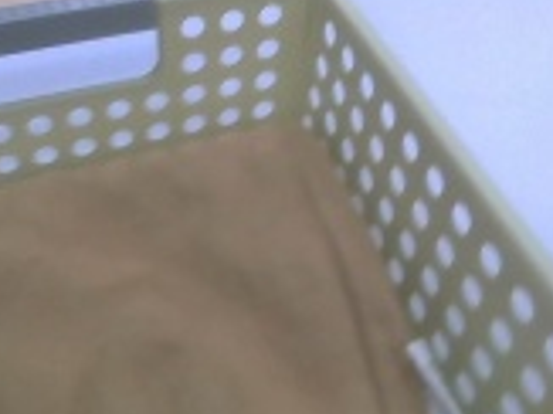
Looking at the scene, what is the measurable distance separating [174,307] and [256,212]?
0.044m

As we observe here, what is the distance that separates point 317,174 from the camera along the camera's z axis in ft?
0.883

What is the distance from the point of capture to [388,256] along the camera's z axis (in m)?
0.262

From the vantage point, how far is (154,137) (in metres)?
0.293

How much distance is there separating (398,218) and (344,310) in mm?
38

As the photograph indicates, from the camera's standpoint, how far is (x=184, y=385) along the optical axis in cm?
21.9

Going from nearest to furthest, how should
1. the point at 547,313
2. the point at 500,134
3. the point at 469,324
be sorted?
the point at 547,313
the point at 469,324
the point at 500,134

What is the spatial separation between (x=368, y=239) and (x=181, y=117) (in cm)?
9.2

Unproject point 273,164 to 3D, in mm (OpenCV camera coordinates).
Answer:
(-2, -16, 275)

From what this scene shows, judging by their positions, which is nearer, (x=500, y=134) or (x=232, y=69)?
(x=232, y=69)

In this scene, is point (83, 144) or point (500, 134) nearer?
point (83, 144)

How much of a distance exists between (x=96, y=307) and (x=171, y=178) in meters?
0.060

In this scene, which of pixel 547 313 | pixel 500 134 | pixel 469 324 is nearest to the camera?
pixel 547 313

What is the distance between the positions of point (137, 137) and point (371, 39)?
0.101 m

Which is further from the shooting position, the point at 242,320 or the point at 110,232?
the point at 110,232

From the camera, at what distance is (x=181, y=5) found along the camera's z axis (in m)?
0.255

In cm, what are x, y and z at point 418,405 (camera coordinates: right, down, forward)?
(4.0, 5.6, 22.0)

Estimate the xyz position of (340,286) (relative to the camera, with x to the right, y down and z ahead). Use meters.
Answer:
(0.020, 0.025, 0.239)

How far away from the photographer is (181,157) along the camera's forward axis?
28.7cm

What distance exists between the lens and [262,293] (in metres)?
0.242

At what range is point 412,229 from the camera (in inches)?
9.63

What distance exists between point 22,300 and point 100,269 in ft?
0.090

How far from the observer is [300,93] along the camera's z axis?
11.78 inches
